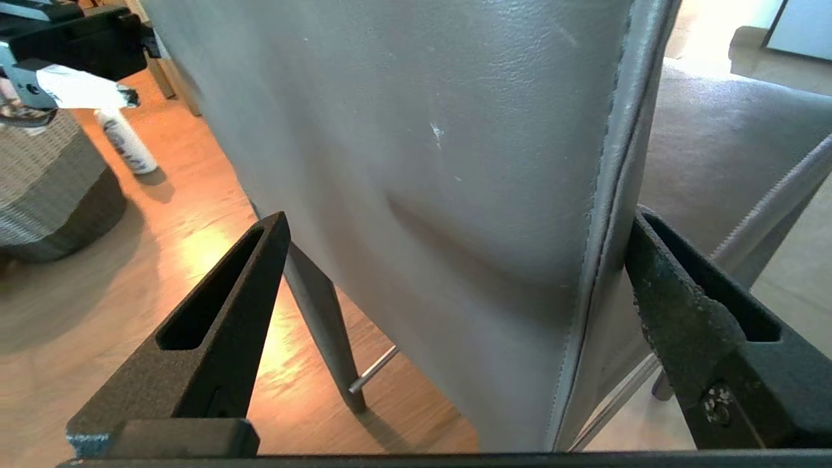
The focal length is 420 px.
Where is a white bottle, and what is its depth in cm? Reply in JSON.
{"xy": [122, 137], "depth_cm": 135.5}
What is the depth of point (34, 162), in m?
1.05
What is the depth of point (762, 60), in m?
1.54
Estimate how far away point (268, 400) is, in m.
0.80
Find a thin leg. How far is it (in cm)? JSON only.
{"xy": [310, 285], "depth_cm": 52.2}
